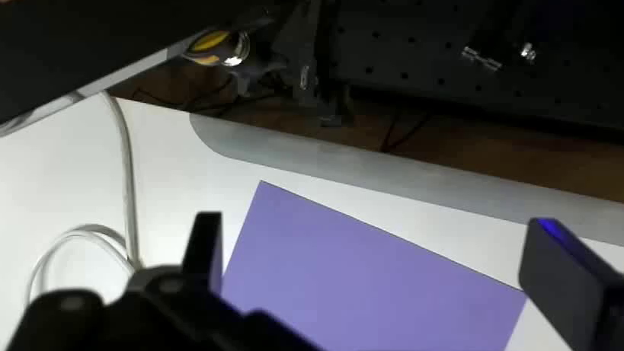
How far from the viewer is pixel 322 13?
481 millimetres

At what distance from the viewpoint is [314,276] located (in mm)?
530

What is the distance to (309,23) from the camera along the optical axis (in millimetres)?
475

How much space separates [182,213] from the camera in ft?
1.831

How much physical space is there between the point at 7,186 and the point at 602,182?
1.115 m

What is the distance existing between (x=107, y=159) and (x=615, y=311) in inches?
21.07

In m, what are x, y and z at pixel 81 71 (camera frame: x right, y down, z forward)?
(-0.073, -0.033, 0.172)

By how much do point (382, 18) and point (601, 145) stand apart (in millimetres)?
889

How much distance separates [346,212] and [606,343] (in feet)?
1.410

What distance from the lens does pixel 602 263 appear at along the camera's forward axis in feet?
0.443

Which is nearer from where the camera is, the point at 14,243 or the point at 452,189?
the point at 452,189

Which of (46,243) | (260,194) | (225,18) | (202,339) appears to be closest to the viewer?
(202,339)

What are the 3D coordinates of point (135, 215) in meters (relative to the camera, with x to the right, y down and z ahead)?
(-0.183, 0.041, 0.565)

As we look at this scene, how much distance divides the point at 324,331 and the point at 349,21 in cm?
28.6

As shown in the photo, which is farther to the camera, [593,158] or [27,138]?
[593,158]

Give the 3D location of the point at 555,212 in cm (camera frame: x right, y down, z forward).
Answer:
(20.8, 3.2, 49.8)

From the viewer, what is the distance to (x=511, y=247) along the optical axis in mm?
502

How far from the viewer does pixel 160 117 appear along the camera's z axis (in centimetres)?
56.1

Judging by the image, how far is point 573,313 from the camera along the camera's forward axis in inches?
5.49

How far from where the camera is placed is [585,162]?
1210 millimetres

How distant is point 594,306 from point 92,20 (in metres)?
0.160

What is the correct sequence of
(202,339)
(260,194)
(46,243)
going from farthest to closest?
(46,243) → (260,194) → (202,339)
